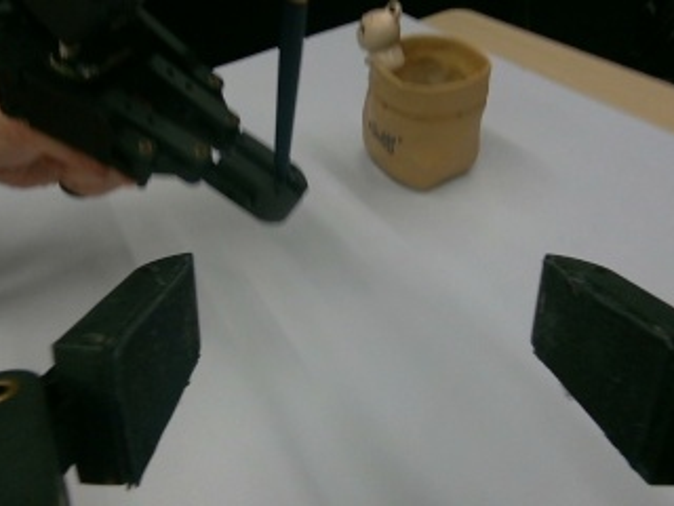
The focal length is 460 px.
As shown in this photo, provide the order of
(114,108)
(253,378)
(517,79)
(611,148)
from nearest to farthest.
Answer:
(114,108) < (253,378) < (611,148) < (517,79)

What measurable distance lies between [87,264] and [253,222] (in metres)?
0.111

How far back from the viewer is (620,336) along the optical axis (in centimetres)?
7.4

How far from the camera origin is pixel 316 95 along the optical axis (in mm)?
420

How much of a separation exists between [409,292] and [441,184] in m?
0.098

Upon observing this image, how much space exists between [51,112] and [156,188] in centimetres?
16.8

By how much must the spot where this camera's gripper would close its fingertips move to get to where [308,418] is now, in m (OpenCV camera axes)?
(-0.020, 0.070, 0.099)

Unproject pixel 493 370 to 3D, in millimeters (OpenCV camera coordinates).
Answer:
(75, 56, 220)

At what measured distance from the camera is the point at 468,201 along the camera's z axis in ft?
0.996

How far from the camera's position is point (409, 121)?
0.911 feet

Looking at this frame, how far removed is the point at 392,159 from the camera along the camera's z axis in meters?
0.308

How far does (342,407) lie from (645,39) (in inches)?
67.20

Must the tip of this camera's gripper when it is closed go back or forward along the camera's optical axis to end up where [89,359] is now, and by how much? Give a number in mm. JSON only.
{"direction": "back", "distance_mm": 52}

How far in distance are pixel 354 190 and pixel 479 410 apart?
6.69 inches

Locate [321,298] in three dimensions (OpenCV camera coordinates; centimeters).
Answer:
(-0.9, 2.6, 25.9)

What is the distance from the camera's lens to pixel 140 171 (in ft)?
0.608

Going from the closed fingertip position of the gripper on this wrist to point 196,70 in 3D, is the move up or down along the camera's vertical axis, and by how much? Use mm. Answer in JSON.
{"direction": "up", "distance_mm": 92}

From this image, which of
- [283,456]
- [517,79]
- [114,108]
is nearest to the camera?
[114,108]

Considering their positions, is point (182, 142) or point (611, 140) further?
point (611, 140)

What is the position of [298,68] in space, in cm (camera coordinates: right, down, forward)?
(-1.4, -6.4, 15.8)

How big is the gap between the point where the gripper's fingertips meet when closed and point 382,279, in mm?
154

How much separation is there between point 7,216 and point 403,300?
302 millimetres

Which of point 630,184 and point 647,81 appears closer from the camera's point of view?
point 630,184

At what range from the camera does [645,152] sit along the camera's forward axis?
32.2 centimetres

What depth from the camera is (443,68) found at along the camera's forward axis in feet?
1.025

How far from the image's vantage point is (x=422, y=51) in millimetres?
312

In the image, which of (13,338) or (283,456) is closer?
(283,456)
